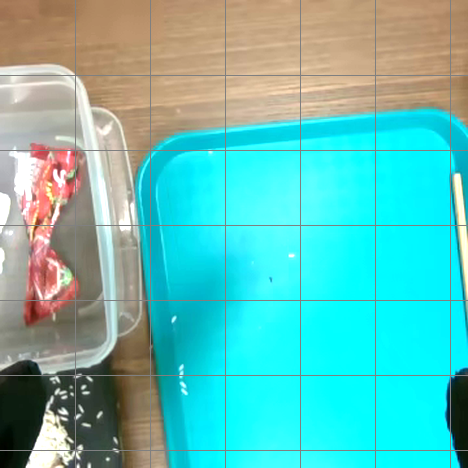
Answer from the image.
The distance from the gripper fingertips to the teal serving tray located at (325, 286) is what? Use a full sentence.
The separation between the fingertips and the teal serving tray located at (325, 286) measures 286 mm.
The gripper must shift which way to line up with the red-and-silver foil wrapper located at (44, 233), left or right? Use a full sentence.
The red-and-silver foil wrapper located at (44, 233) lies to the gripper's left.
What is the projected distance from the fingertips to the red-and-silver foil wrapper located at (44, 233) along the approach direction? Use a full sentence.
For the fingertips to be even with the red-and-silver foil wrapper located at (44, 233), the arm must advance 203 mm.
